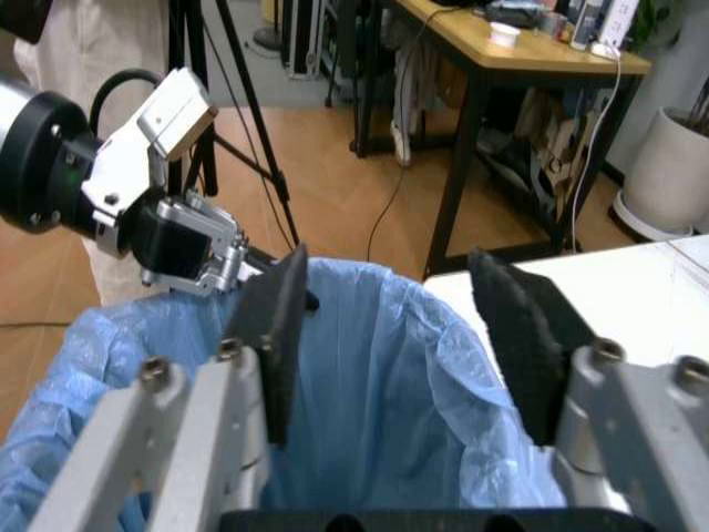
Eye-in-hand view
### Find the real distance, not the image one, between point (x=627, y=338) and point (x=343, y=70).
1.97 m.

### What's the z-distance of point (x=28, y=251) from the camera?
1.40 m.

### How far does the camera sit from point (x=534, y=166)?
1.90 m.

